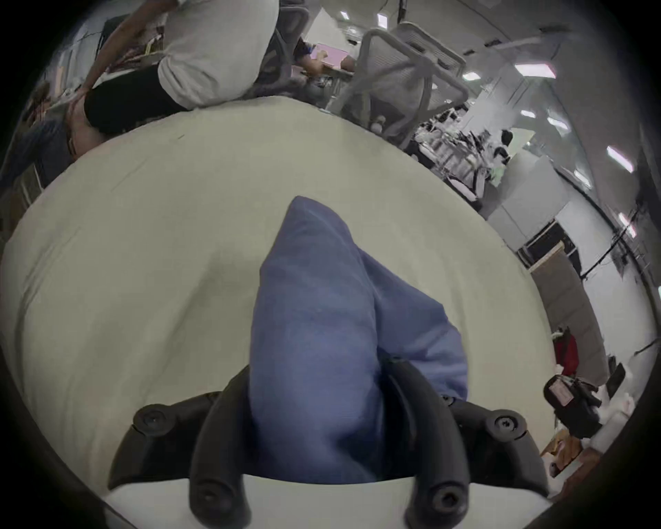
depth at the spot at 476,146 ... 187.8 centimetres
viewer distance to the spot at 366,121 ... 74.2 centimetres
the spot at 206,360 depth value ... 10.6 centimetres
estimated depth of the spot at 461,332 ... 22.8 centimetres
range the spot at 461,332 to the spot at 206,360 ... 29.7 centimetres
